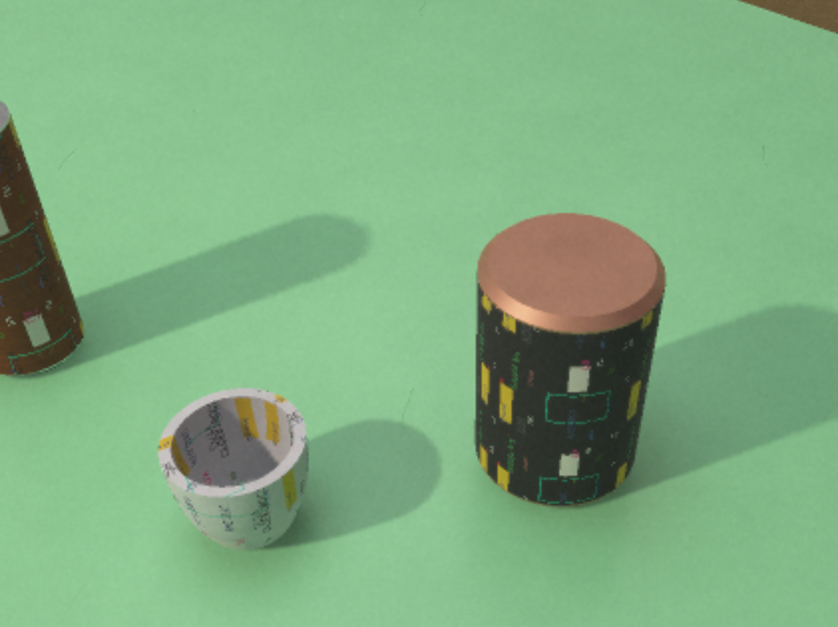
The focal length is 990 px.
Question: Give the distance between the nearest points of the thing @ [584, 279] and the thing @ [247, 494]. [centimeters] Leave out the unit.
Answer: 7.4

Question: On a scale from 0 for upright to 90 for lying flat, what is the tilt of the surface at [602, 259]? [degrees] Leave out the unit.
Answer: 90

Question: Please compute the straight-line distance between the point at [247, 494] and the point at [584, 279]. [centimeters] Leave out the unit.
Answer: 15.4

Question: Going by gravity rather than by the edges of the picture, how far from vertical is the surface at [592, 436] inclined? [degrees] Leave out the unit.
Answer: 0

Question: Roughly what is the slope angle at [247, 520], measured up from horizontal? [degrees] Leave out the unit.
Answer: 83

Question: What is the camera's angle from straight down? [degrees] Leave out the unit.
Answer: 49

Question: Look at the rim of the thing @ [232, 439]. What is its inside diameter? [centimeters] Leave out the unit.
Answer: 4.9

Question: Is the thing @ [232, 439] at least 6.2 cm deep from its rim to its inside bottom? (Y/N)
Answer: N

